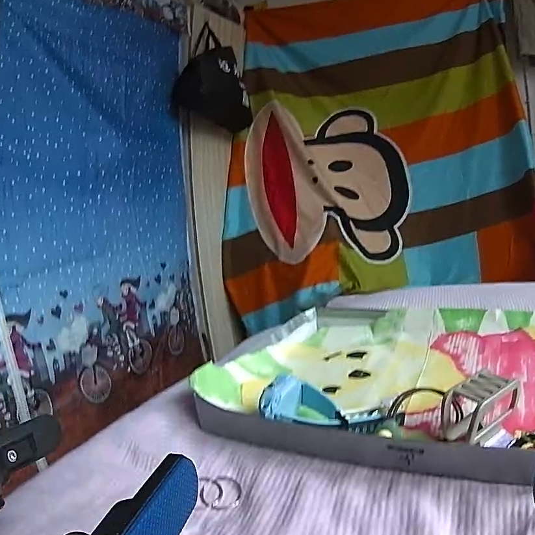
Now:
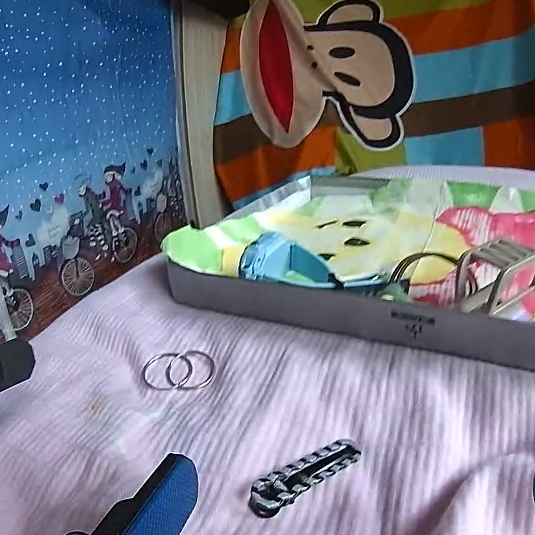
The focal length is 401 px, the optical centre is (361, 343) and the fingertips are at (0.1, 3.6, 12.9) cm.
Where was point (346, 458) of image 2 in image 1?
out of view
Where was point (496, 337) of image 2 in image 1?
[477, 461]
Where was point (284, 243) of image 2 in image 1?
[296, 384]
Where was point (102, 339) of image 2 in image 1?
[140, 462]
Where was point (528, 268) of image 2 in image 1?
[505, 395]
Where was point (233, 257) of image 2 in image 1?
[251, 392]
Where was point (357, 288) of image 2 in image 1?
[359, 424]
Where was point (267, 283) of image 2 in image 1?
[283, 422]
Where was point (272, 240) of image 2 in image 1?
[285, 382]
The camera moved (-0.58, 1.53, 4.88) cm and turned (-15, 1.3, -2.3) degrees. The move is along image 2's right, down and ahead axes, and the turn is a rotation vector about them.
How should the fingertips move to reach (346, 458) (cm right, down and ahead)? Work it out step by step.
Match in image 1: out of view, so can't triangulate
Depth ≈ 16.9 cm
Right of the camera ≈ -0.6 cm
Down from the camera ≈ 5.0 cm
Offset = (right, down, depth) - fingertips = (-0.6, 5.0, 16.9) - (0.1, 3.6, 12.9) = (-0.7, 1.4, 4.0) cm
Between the fingers? no
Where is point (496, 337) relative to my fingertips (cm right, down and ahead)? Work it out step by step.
Match in image 1: (477, 461)
Lens distortion: small
With the camera's turn undone = (477, 461) rotated by (15, -1.3, 2.3) degrees = (460, 357)
Disparity in x = 460 - 496 = -36 px
Pixels from centre = 460 - 361 = 99 px
Depth = (focal length * move right - pixels from centre * move ahead) / disparity = (401 * (-0.58) - 99 * 4.88) / (-36) = (-232.58 - 483.12) / (-36) = -715.7 / (-36) = 19.9 cm
Right of the camera ≈ 7.0 cm
Down from the camera ≈ -0.3 cm
Offset = (right, down, depth) - fingertips = (7.0, -0.3, 19.9) - (0.1, 3.6, 12.9) = (6.9, -3.9, 7.0) cm
Between the fingers? no
